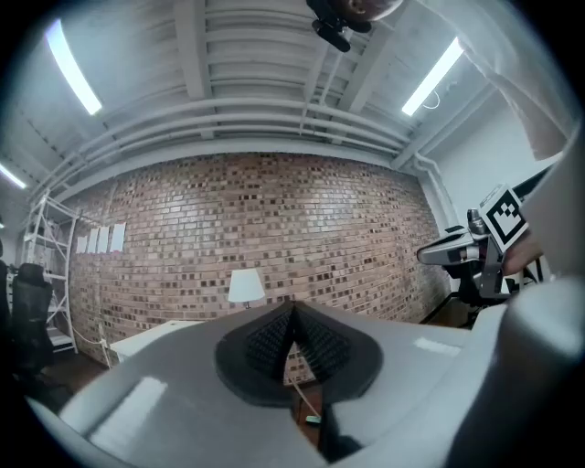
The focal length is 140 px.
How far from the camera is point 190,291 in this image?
0.894m

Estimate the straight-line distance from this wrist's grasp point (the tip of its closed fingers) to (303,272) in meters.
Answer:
1.055

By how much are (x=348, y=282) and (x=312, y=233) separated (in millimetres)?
573

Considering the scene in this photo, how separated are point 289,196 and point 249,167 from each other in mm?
524

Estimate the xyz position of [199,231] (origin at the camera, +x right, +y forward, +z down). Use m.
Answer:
(-0.787, 1.042, -0.014)

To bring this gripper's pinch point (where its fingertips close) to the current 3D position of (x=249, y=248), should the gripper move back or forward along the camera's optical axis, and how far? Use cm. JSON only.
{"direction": "forward", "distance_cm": 98.4}

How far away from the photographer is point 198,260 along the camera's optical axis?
976 mm

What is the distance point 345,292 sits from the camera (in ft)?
3.758

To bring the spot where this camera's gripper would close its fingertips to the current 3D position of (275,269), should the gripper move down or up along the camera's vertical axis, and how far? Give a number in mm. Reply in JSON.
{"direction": "down", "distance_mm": 237}

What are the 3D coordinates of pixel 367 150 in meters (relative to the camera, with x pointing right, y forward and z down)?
(1.242, 1.898, -1.370)

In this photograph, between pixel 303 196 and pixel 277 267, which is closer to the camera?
pixel 277 267

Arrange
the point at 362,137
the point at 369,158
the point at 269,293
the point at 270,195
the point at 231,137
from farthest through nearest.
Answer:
the point at 369,158 → the point at 362,137 → the point at 231,137 → the point at 270,195 → the point at 269,293

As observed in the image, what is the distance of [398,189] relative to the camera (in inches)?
70.32

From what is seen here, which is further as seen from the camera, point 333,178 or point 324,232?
point 333,178

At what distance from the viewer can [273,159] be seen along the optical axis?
1.421m

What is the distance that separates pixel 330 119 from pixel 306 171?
2.713 ft

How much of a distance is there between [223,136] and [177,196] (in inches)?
36.56

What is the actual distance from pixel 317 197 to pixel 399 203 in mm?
1345

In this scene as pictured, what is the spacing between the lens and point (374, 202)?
1.549 meters

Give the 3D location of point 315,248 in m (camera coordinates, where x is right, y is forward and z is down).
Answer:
(0.209, 1.213, 0.132)

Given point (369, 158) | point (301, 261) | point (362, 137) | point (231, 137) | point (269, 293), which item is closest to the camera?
point (269, 293)

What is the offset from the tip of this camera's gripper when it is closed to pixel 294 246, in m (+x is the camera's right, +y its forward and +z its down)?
(0.012, 1.068, 0.058)

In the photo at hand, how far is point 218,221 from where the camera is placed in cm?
110.3

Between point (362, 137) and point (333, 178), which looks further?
point (362, 137)

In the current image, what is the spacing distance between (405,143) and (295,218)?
2.212 meters

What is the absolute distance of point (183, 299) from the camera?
2.815 feet

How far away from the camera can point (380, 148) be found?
5.360 ft
